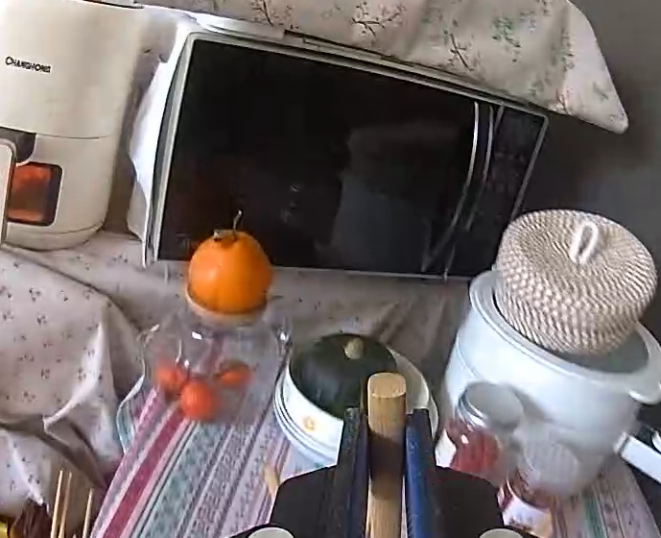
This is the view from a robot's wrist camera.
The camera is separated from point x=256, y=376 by 66.4 cm.
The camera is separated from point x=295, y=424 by 57.5 cm.
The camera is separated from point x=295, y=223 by 67.4 cm.
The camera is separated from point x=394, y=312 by 81.1 cm.
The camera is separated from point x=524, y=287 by 52.0 cm.
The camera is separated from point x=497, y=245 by 77.4 cm.
